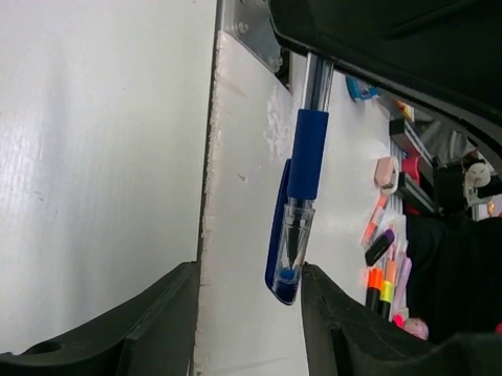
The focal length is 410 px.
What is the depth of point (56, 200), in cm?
22.4
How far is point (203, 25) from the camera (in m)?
0.339
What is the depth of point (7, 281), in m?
0.200
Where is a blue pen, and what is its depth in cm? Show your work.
Position in the image: (299, 184)
Edges: (277, 297), (324, 60)
Size in pixels = √((324 − 277)² + (297 − 60)²) = 242 px
Actual size ≈ 7.9 cm
Distance from the camera = focal length × actual size / size in pixels = 410 × 7.9 / 242 = 13.4 cm
